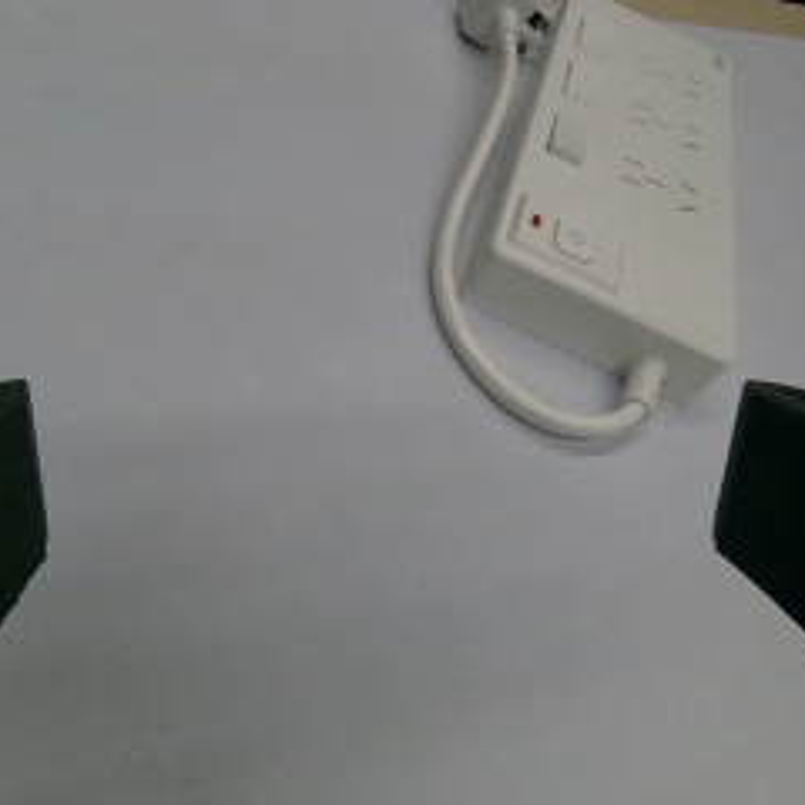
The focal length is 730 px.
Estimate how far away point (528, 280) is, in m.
0.23
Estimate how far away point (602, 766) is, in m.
0.17
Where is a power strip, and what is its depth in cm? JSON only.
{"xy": [602, 266], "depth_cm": 23.0}
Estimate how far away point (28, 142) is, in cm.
22.3
